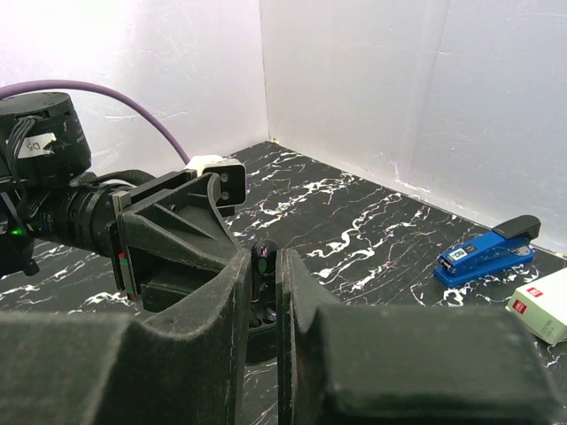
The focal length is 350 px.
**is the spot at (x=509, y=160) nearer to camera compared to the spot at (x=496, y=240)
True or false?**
false

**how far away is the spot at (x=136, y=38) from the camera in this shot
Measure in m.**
The camera is 0.615 meters from the spot at (x=136, y=38).

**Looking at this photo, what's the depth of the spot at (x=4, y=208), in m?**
Estimated at 0.247 meters.

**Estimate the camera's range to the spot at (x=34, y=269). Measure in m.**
The depth is 0.282 meters.

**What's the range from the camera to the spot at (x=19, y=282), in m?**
0.475 meters or so.

